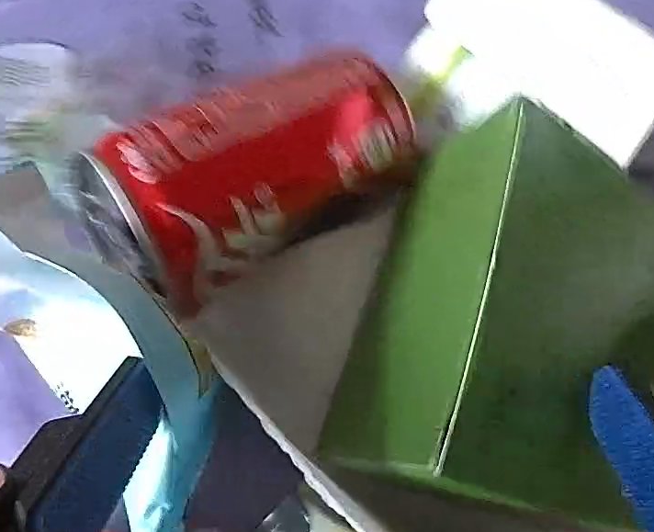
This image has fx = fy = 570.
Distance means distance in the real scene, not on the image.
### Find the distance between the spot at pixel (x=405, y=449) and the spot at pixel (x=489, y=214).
About 52 millimeters.

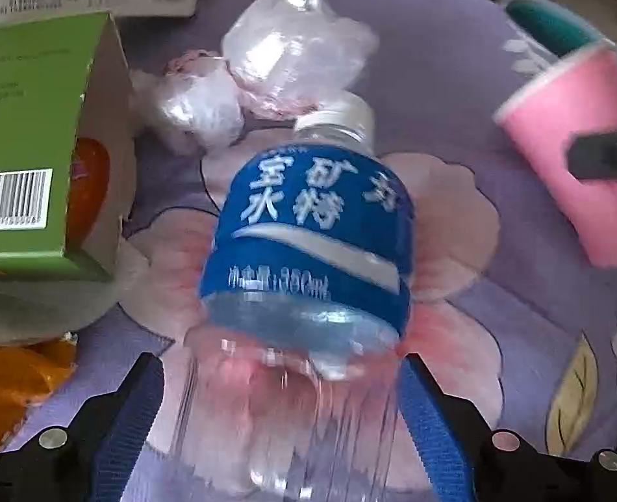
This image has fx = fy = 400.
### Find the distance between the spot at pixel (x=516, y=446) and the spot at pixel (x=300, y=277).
About 68 millimeters.

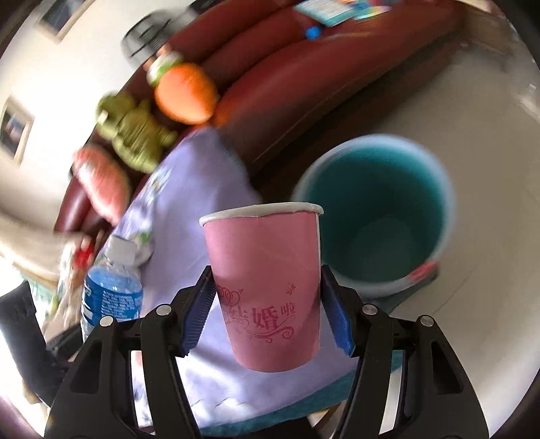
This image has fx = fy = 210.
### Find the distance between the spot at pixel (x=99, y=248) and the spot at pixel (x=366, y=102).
About 1652 millimeters.

